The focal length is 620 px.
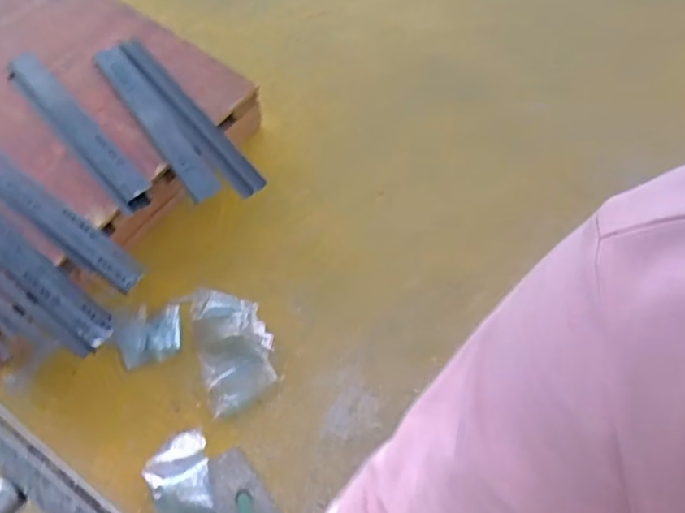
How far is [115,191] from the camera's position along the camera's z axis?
1.444 meters

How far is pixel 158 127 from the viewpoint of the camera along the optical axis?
1528 mm

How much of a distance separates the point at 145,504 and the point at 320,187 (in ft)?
3.571

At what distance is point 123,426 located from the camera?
53.91 inches

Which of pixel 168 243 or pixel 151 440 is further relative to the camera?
pixel 168 243

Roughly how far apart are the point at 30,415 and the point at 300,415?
0.579 m

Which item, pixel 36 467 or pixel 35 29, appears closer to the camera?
pixel 36 467

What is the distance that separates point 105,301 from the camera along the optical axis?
1.319 metres

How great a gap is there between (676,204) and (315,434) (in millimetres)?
1274

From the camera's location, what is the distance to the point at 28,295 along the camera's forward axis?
1319mm

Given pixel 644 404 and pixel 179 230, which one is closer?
pixel 644 404

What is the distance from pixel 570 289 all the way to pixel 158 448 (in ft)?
4.303

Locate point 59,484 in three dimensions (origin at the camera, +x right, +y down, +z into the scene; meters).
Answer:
(-0.280, 0.227, 0.611)

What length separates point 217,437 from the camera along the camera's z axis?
1375mm

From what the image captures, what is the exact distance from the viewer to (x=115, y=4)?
1671 millimetres

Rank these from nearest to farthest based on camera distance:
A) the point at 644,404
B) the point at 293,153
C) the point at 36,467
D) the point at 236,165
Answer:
1. the point at 644,404
2. the point at 36,467
3. the point at 236,165
4. the point at 293,153

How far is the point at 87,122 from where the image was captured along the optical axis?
4.837 feet

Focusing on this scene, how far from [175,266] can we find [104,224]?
0.217m

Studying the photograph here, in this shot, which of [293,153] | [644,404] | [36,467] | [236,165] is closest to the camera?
[644,404]

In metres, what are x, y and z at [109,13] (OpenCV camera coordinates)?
(-0.628, -0.655, 1.659)

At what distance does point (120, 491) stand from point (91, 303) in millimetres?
410

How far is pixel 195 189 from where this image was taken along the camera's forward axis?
152.9 cm

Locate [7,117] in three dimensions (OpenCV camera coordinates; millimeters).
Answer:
(-874, -364, 1607)
